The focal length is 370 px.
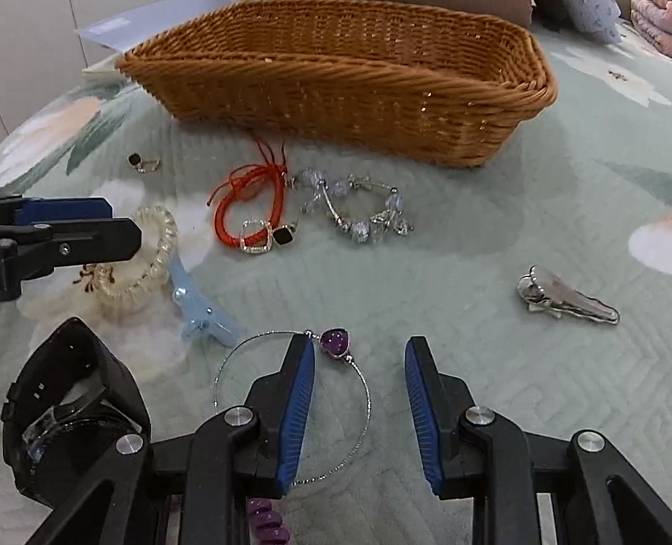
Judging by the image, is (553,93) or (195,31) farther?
(195,31)

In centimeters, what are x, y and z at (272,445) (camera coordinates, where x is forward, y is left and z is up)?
(7.2, 1.4, -3.7)

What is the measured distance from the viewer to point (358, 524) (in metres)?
0.10

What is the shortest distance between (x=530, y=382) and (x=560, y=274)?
0.197 feet

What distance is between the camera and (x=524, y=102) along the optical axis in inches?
5.40

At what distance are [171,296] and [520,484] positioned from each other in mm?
149

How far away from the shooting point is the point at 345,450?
0.365 feet

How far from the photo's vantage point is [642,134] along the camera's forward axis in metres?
0.24

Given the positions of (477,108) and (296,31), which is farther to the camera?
(296,31)

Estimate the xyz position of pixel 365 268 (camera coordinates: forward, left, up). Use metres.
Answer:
(0.159, -0.013, 0.002)

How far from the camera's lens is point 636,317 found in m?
0.13

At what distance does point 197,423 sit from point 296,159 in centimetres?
15.3

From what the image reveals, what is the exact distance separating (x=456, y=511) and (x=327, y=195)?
0.15m

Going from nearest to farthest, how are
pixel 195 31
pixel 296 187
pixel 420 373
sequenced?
pixel 420 373
pixel 296 187
pixel 195 31

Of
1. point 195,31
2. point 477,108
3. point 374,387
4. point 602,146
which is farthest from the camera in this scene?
point 195,31

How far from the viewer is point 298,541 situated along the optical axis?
0.09 m

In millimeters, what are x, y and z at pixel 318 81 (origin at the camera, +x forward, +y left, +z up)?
(162, 9, 92)

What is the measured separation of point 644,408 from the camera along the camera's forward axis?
10.5 cm

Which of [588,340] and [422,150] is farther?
[422,150]

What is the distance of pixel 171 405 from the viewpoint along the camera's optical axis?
4.84 inches

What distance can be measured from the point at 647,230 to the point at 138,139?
0.36m

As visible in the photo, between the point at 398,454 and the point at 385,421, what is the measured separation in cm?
1.2

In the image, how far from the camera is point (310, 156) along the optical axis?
21.2 centimetres
